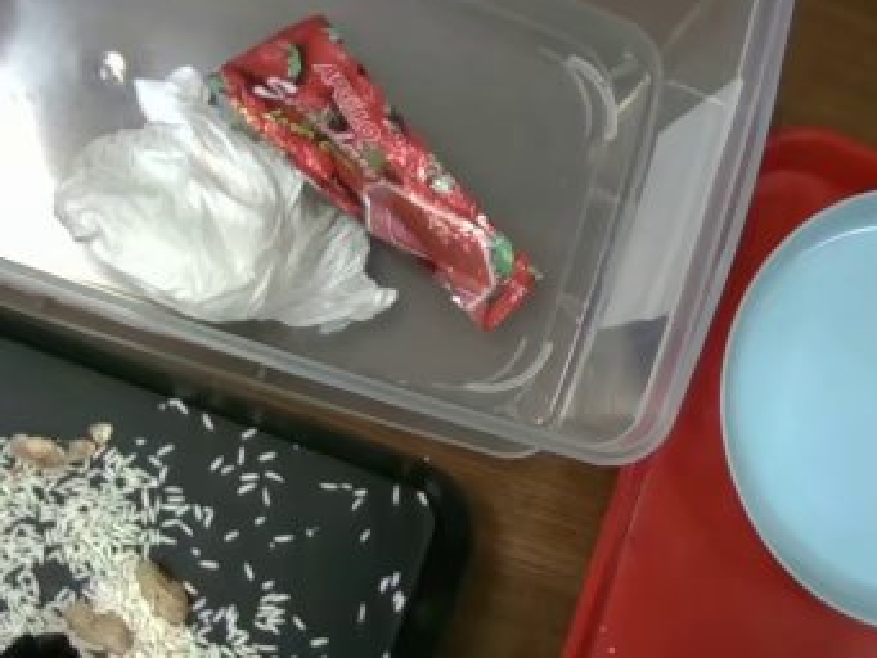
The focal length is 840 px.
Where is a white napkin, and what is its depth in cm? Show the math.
Pixel: (225, 230)
Endpoints: (109, 133), (324, 332)
Apparent size = √((324 − 109)² + (332 − 133)²) = 293 px
True size ≈ 10.0 cm
Distance from the camera = focal length × true size ÷ apparent size = 840 × 10.0 ÷ 293 = 28.7 cm
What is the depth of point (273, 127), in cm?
29.5
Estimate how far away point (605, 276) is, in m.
0.336
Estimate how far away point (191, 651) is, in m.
0.306
